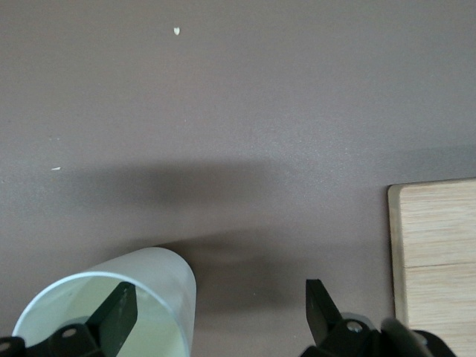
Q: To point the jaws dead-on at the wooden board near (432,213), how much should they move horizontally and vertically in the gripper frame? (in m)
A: Shift 0.132 metres right and 0.036 metres up.
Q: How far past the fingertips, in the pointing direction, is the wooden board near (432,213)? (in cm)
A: 1.8 centimetres more.
